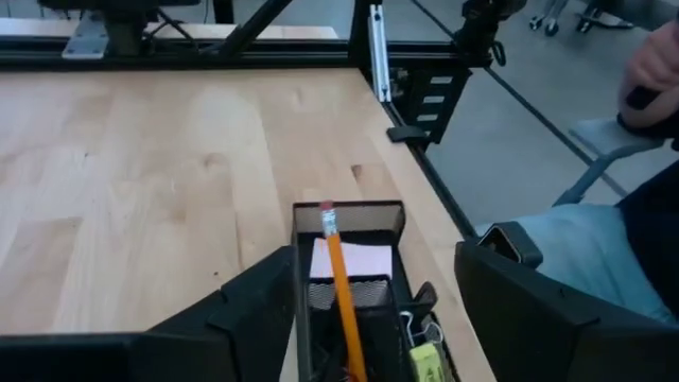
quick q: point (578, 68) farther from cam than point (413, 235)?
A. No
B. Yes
B
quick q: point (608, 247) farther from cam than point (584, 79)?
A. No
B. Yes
A
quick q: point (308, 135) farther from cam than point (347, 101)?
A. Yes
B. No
B
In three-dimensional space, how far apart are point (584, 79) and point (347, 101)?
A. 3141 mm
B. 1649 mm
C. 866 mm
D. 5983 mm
A
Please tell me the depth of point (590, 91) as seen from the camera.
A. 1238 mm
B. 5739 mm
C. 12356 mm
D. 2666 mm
D
